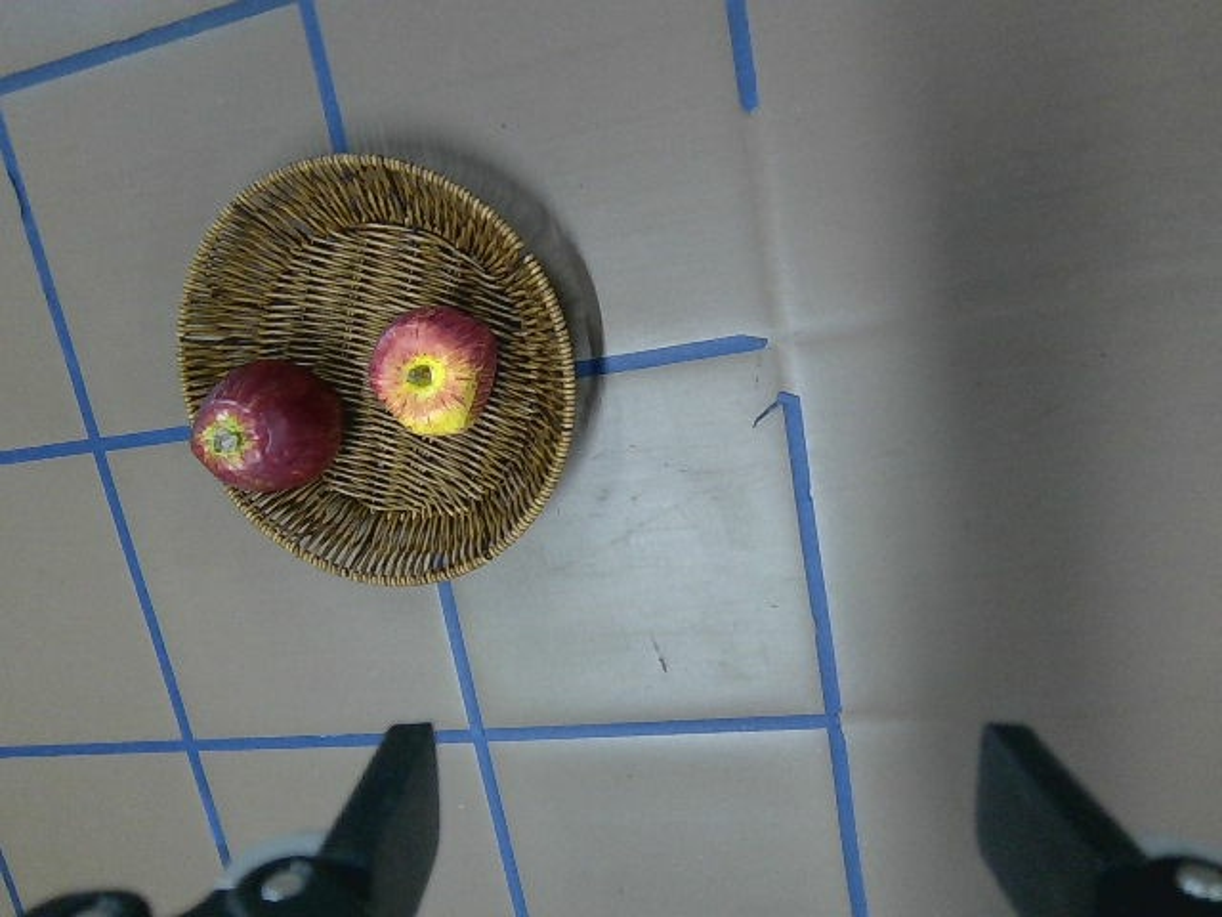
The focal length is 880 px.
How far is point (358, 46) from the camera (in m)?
0.501
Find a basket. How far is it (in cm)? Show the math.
Position in the image: (340, 243)
Edge pixels: (280, 170), (478, 566)
Apparent size = √((478 - 280)² + (566 - 170)²) = 443 px
Real size ≈ 25.1 cm
Depth = focal length × real size / apparent size = 880 × 25.1 / 443 = 49.9 cm
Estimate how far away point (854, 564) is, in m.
0.510
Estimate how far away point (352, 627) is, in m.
0.596
